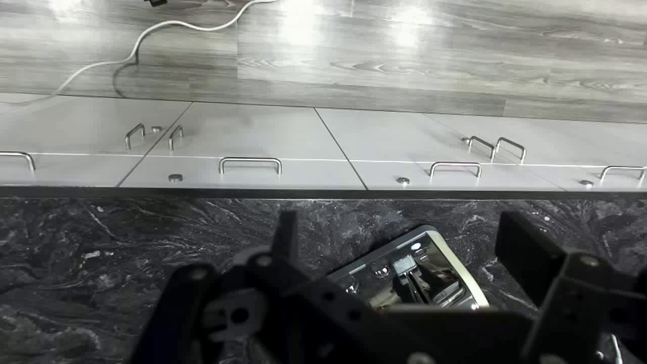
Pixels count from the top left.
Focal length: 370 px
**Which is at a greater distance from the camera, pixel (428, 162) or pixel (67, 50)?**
Pixel (67, 50).

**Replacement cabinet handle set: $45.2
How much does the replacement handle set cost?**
$45.2

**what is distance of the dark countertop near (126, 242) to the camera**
54.1 cm.

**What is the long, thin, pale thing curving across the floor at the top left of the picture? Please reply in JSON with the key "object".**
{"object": "white cable"}

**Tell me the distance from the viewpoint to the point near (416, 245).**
59.0 cm.

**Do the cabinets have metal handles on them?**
Yes, the cabinets have metal handles.

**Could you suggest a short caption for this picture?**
Gripper above a dark marbled countertop

